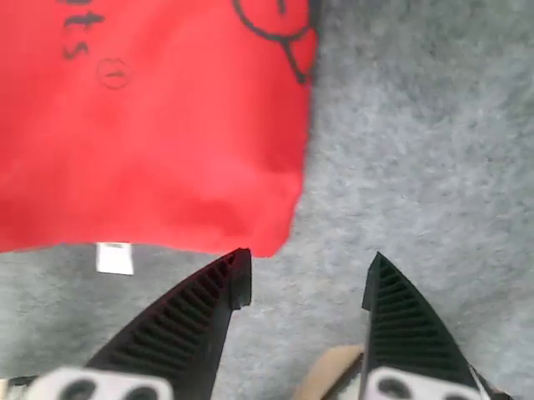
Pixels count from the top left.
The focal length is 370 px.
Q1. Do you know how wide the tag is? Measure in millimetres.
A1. About 19 millimetres

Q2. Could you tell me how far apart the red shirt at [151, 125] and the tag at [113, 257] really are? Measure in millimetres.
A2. About 79 millimetres

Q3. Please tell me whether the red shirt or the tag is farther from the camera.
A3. The tag

